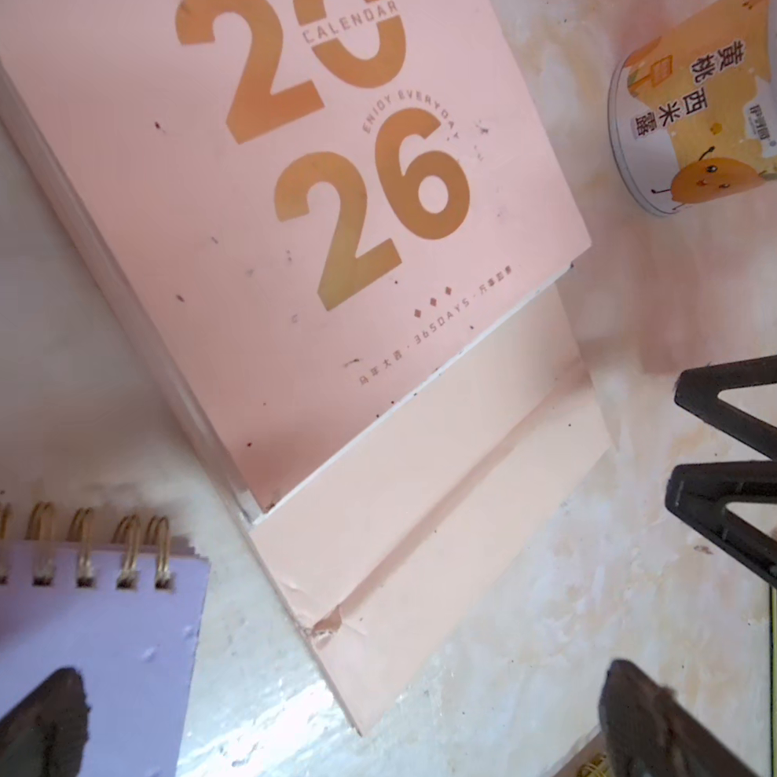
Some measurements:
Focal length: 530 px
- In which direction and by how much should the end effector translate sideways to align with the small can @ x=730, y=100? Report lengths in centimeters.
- Right: 15.0 centimeters
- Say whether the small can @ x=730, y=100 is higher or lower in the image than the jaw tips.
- Higher
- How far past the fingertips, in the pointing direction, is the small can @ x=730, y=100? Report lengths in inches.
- 6.4 inches
